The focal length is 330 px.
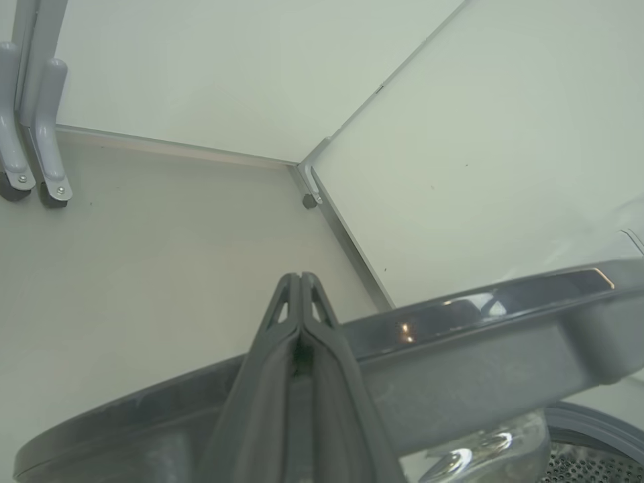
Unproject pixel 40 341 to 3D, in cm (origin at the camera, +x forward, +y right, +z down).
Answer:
(52.0, -48.1, 17.3)

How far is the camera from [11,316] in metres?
0.51

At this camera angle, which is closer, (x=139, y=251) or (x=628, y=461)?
(x=628, y=461)

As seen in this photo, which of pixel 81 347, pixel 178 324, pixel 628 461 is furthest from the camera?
pixel 178 324

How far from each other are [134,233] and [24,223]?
212 mm

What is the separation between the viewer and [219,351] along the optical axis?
74.0 cm

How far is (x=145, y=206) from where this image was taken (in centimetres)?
80.7

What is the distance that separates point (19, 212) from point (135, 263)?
24.2cm

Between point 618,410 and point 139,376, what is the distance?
713 mm

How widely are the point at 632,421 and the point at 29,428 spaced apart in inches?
31.01

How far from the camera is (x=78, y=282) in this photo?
0.61 metres

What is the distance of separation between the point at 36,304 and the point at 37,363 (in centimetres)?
10.7

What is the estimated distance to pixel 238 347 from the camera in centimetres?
77.5

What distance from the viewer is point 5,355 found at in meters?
0.48

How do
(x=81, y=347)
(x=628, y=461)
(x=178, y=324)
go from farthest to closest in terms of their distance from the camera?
(x=178, y=324)
(x=81, y=347)
(x=628, y=461)

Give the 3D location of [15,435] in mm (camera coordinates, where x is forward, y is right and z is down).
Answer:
(438, -452, 288)

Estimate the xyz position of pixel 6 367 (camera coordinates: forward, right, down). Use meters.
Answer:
(0.471, -0.499, 0.202)

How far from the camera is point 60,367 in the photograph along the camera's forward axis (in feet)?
1.72

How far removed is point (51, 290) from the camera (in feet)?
1.87

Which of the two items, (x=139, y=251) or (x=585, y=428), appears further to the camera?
(x=139, y=251)

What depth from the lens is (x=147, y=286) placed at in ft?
2.31

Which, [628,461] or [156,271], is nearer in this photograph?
[628,461]

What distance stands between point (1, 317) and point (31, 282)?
0.08 m
